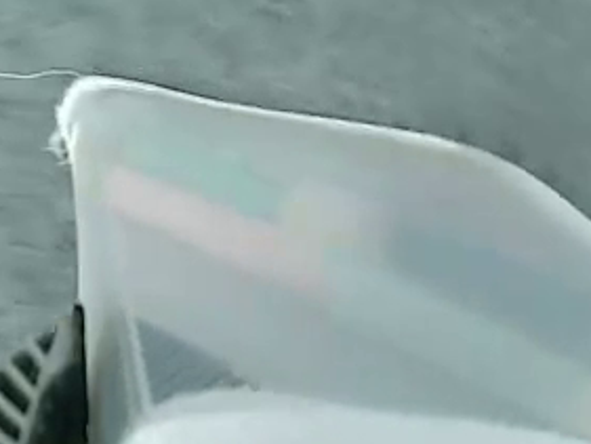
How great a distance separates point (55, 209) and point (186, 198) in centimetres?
4.5

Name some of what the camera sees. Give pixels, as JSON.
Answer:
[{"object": "see-through pouch", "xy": [400, 274]}]

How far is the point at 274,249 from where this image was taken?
0.928 ft

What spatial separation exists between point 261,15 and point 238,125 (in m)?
0.043

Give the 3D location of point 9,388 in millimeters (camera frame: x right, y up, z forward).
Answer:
(-36, -21, 115)

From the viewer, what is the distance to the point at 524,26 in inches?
13.60

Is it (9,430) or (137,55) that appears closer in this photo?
(9,430)

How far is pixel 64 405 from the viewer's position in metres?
0.118

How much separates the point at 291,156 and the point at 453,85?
0.221 feet

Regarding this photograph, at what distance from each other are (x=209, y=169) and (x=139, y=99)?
0.119 ft

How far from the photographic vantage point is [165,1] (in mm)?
318

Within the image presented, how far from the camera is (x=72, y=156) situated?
29.4cm

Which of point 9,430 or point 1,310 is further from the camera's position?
point 1,310

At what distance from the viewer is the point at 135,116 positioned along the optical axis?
30.1 centimetres

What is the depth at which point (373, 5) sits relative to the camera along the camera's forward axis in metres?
0.335

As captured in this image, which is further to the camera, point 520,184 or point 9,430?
point 520,184

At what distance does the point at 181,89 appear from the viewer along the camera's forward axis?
313 mm

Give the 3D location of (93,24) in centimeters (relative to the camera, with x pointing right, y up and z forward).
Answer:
(-6.7, 6.6, 31.1)
